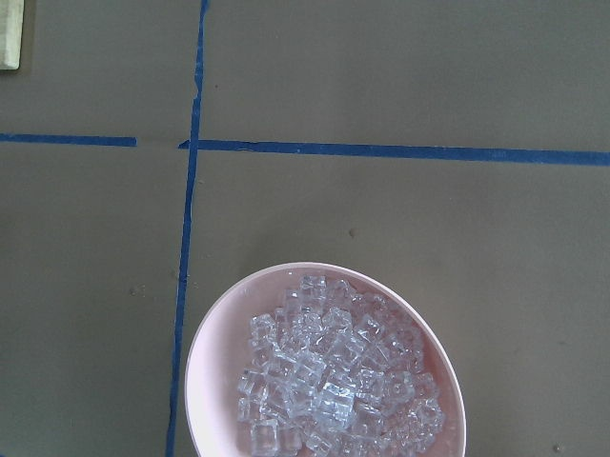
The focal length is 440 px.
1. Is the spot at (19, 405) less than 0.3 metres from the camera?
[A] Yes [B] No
[B] No
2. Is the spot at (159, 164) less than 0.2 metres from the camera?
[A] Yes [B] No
[B] No
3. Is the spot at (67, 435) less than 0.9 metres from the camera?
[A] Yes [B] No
[A] Yes
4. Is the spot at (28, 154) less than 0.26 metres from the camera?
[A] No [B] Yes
[A] No
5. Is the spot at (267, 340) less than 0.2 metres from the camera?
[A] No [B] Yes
[A] No
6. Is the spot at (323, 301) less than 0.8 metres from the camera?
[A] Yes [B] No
[A] Yes
